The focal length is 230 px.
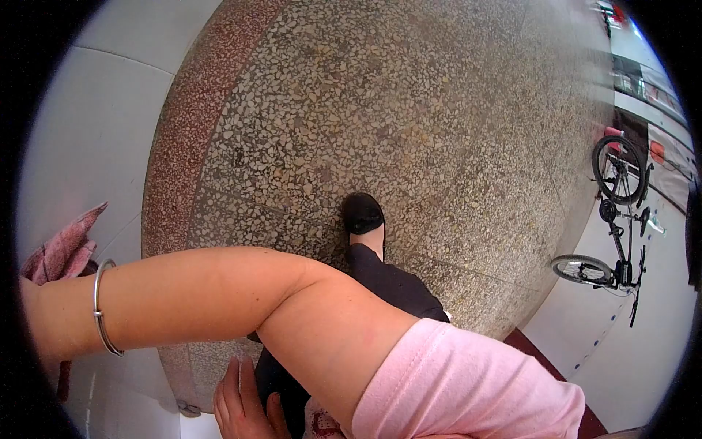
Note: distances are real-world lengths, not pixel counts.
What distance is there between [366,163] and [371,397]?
1.495 feet

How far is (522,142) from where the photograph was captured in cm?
62.6

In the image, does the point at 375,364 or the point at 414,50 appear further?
the point at 414,50

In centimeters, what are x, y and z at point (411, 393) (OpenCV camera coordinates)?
(2.6, 8.0, 9.0)

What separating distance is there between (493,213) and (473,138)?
31.2 centimetres

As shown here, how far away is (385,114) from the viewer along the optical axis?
44.3 centimetres

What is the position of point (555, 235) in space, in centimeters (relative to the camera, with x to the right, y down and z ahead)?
(137.3, 1.6, 114.3)

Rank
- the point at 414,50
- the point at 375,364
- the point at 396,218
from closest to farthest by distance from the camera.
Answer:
the point at 375,364, the point at 414,50, the point at 396,218

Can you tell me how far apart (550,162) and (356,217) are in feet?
3.310

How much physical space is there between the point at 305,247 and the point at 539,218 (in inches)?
45.47

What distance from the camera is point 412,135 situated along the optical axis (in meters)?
0.487

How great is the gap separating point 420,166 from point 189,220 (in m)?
0.556

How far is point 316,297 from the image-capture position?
0.135 m

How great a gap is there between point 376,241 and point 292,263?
1.224ft

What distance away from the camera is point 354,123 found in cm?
43.1

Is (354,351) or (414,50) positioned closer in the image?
(354,351)

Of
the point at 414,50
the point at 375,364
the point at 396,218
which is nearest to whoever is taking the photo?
the point at 375,364

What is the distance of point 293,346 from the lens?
0.374 ft

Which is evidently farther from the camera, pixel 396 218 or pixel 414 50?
pixel 396 218

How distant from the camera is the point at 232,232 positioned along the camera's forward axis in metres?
0.440

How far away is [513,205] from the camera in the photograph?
29.86 inches

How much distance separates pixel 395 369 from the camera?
0.325 ft

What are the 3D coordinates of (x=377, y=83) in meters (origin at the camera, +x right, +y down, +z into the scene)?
(0.037, -0.319, 0.403)
